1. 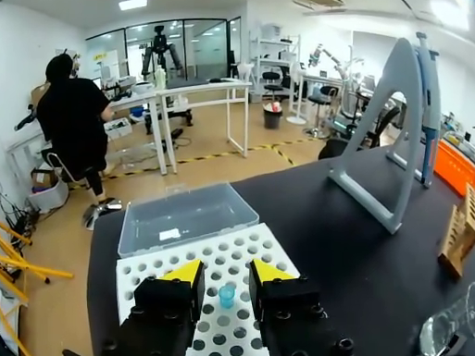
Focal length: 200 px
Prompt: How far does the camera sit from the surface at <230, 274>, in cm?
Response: 12.5 cm

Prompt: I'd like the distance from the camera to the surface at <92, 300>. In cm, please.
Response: 13.9 cm

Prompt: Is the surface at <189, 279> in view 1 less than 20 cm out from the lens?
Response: Yes

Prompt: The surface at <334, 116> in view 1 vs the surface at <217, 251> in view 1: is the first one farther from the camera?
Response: Yes

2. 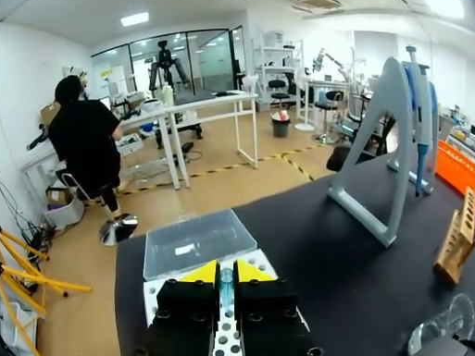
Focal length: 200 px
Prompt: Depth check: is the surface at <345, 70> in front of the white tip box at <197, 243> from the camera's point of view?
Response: No

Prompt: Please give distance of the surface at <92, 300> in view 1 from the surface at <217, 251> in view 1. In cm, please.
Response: 16.2 cm

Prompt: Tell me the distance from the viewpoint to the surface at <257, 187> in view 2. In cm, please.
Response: 173.7 cm

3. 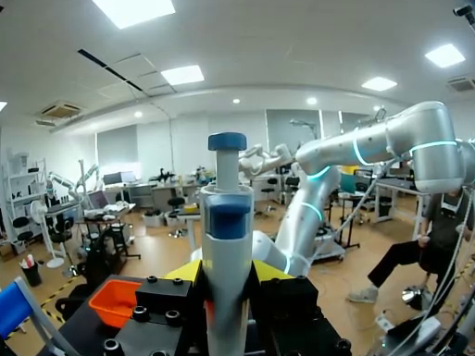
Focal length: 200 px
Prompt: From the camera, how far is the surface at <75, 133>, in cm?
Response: 420.4 cm

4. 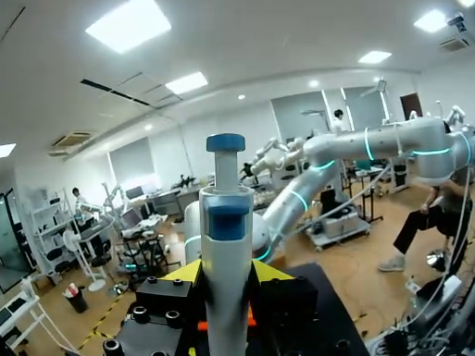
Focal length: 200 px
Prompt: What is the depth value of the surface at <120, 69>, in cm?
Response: 168.2 cm

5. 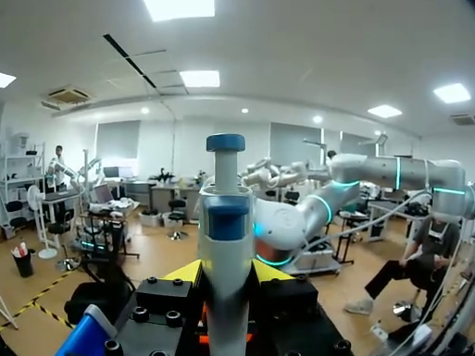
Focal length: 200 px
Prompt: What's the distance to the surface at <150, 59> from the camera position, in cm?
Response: 203.1 cm

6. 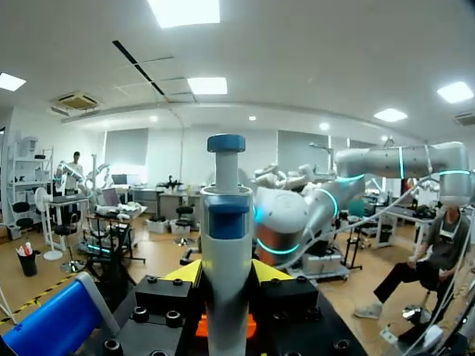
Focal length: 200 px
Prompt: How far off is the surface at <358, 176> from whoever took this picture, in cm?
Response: 58.1 cm

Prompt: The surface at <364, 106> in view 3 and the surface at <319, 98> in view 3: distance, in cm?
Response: 161.4 cm

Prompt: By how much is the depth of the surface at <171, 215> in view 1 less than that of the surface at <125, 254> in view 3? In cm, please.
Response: 201.8 cm

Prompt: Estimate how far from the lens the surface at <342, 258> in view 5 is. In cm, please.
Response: 238.7 cm

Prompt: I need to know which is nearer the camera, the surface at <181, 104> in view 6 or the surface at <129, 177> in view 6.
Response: The surface at <181, 104> in view 6

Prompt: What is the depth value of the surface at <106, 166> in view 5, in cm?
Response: 490.8 cm

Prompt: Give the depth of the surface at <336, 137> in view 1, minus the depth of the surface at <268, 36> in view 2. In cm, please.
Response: -120.3 cm

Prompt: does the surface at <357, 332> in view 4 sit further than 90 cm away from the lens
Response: No

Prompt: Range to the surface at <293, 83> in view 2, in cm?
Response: 402.4 cm

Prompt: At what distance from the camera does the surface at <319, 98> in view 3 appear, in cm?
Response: 413.8 cm

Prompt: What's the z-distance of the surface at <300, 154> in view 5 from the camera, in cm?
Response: 543.9 cm

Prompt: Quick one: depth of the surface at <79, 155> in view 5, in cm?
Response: 438.2 cm

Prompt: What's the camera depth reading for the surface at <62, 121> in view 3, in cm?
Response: 318.3 cm

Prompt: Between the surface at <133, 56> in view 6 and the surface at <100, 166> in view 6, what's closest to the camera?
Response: The surface at <133, 56> in view 6

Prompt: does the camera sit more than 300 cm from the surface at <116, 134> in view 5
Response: Yes

